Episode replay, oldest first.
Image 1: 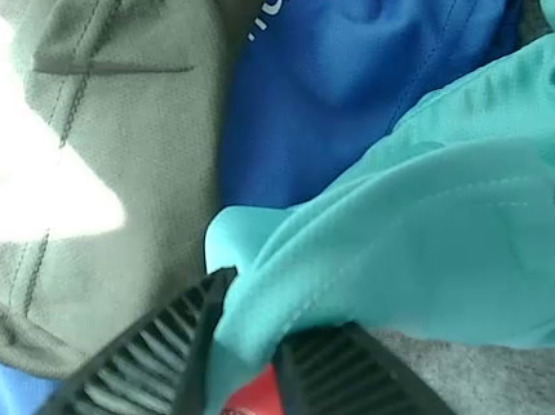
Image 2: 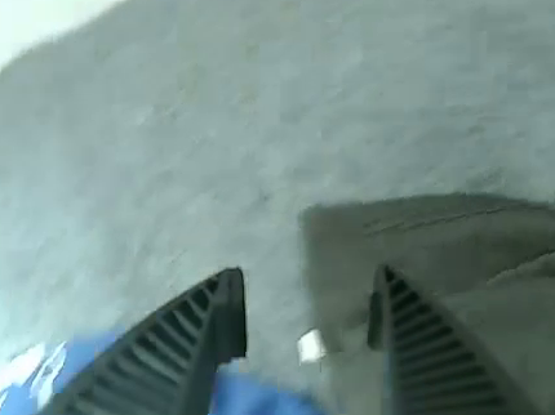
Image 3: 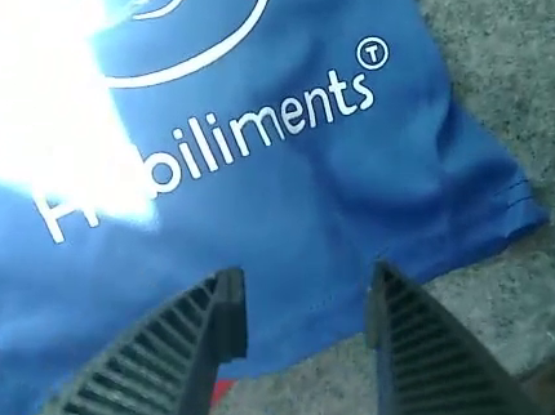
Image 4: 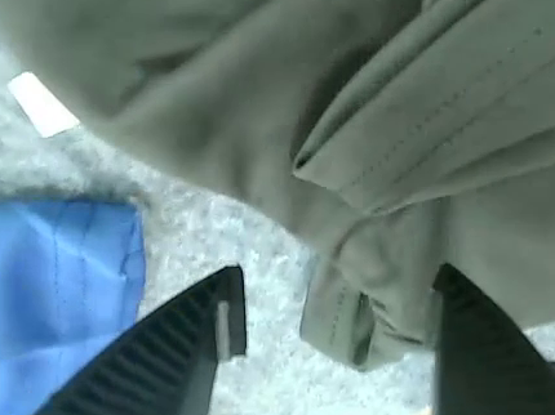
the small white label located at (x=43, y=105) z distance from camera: 14 cm.
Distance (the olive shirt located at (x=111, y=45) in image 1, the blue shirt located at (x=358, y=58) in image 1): 8 cm.
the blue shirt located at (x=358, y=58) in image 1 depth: 20 cm.
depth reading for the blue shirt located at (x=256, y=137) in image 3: 20 cm.
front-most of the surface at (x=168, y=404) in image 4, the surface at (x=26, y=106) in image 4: The surface at (x=168, y=404) in image 4.
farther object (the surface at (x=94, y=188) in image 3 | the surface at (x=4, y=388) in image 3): The surface at (x=4, y=388) in image 3.
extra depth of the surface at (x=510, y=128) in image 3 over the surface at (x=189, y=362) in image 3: 15 cm.
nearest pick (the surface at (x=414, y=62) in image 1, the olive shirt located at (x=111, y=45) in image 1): The olive shirt located at (x=111, y=45) in image 1.
